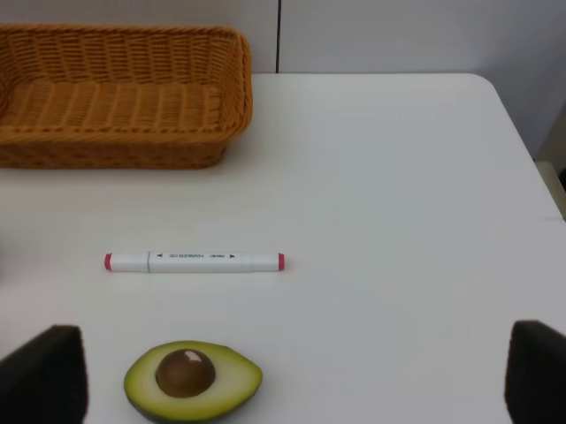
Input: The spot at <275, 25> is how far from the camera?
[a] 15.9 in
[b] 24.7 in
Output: b
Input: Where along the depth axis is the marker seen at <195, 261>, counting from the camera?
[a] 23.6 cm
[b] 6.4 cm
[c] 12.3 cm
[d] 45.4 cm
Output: d
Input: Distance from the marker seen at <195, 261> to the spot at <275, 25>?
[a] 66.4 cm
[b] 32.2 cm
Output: b
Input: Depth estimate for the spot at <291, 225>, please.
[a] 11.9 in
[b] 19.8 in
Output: b
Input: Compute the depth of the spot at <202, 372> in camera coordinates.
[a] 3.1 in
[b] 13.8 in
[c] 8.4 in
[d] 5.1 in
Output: b
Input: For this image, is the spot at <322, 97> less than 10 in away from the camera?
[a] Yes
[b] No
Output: b
